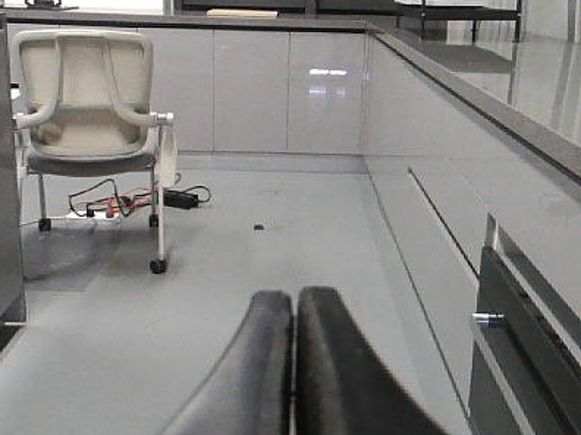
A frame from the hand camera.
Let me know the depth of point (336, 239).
300 centimetres
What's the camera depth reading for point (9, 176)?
210 centimetres
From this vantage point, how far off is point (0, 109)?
201 centimetres
